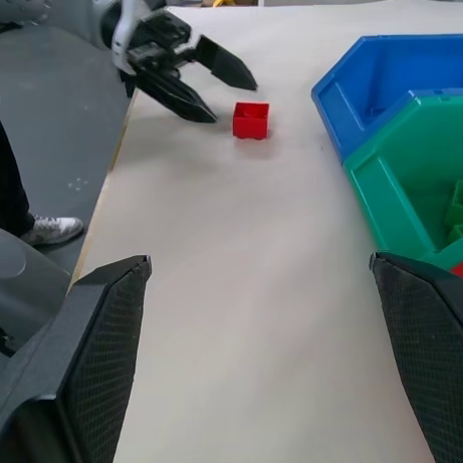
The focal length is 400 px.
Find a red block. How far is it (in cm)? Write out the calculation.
Location: (250, 114)
Opposite edges: (249, 137), (251, 102)
Size in pixels = sqrt((251 - 249)^2 + (137 - 102)^2) = 35 px
Real size ≈ 3.4 cm
Distance = focal length * real size / size in pixels = 400 * 3.4 / 35 = 38.9 cm
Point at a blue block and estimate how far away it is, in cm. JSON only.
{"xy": [386, 71], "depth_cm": 35.8}
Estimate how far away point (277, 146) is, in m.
0.37
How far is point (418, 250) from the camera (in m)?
0.21
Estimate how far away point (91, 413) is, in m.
0.06
